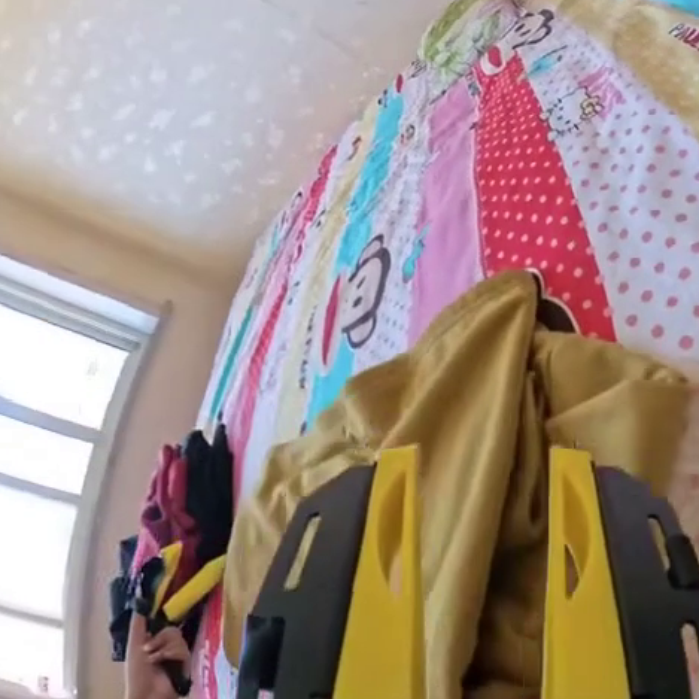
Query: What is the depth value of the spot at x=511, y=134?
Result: 456 mm.
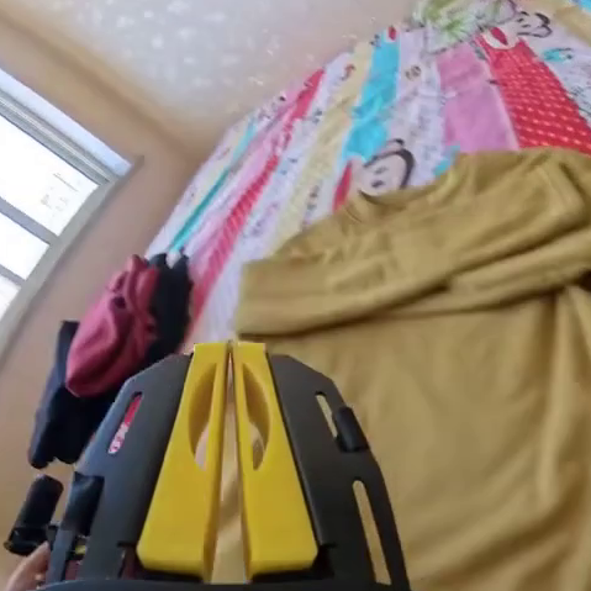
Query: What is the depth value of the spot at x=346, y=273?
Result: 451 mm.
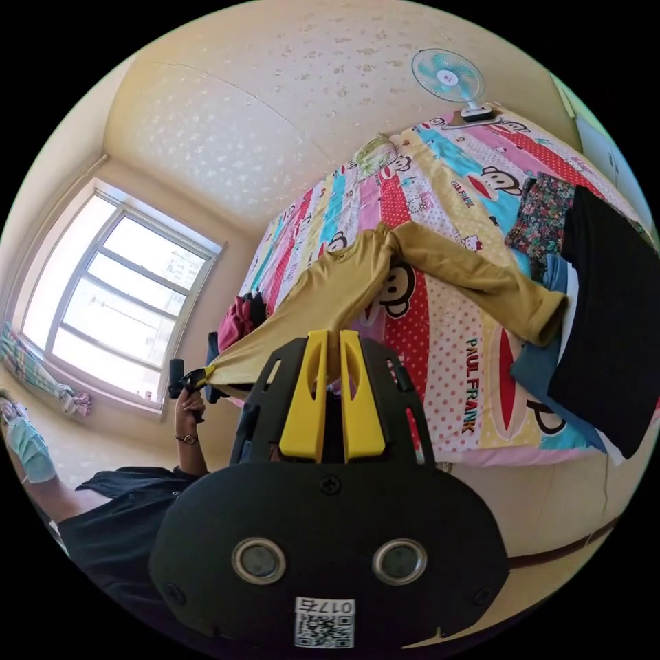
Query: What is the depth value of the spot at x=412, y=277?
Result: 453 mm.
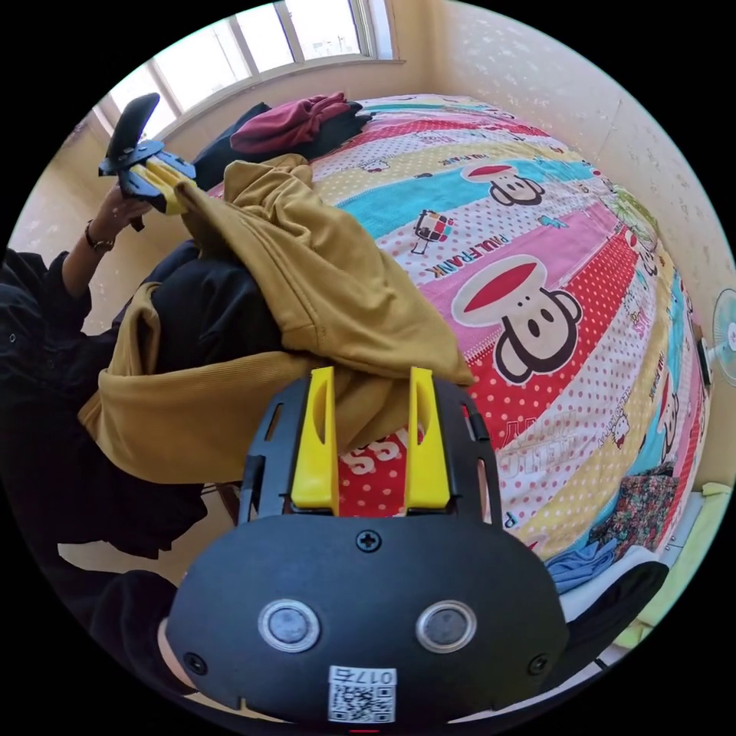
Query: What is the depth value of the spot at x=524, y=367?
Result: 228 mm.
